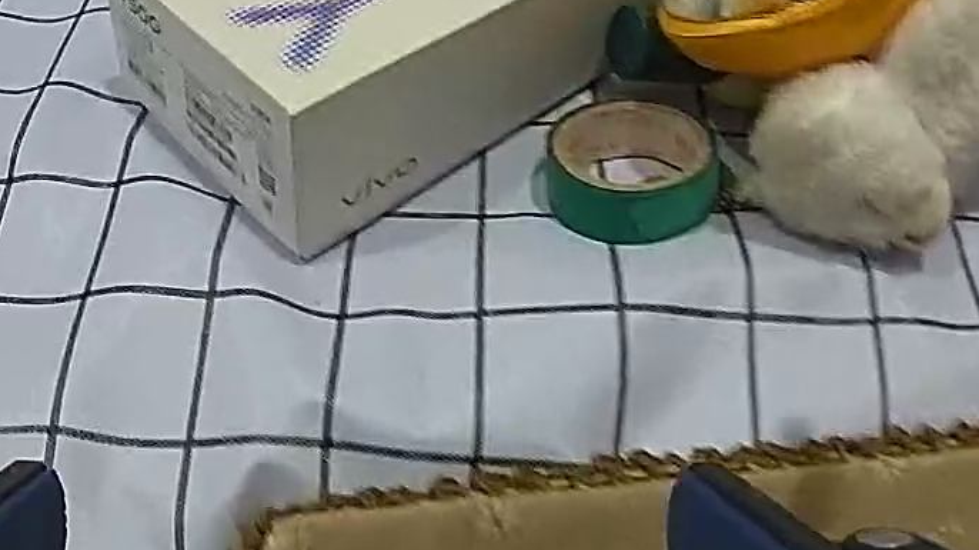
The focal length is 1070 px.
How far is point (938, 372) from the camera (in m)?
0.241
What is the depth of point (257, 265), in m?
0.271
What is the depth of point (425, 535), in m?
0.227
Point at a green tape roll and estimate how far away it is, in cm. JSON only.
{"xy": [651, 209], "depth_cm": 26.4}
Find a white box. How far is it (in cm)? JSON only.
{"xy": [343, 29], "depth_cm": 25.7}
